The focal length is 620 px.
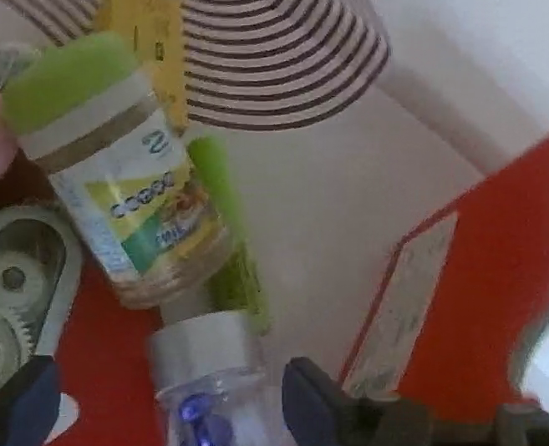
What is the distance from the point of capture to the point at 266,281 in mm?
247

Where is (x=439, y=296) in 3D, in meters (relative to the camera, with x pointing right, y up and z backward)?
(0.061, -0.026, -0.222)

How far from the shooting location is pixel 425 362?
0.20m

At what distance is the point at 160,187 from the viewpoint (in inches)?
7.04

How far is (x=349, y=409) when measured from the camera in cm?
9.9

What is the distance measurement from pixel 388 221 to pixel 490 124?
12.4 cm

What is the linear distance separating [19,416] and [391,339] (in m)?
0.16

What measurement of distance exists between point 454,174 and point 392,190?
1.97 inches

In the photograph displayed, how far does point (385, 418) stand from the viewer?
0.293 ft

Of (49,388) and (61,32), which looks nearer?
(49,388)

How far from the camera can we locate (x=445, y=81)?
359 mm

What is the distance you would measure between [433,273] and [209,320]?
0.10 metres

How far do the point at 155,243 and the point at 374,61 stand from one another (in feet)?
0.64

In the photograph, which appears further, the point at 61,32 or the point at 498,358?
the point at 61,32

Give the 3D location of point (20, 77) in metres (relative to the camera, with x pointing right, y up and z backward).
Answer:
(-0.074, 0.044, -0.169)

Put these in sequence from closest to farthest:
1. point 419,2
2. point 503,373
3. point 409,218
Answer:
1. point 503,373
2. point 409,218
3. point 419,2

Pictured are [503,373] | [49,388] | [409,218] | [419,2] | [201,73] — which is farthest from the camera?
[419,2]

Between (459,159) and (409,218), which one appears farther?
(459,159)

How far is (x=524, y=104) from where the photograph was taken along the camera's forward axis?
1.378ft

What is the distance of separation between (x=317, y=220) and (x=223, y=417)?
118mm

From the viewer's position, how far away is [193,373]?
0.18 meters

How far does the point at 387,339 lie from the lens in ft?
0.77

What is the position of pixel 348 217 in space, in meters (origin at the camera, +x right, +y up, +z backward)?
(0.034, 0.003, -0.285)
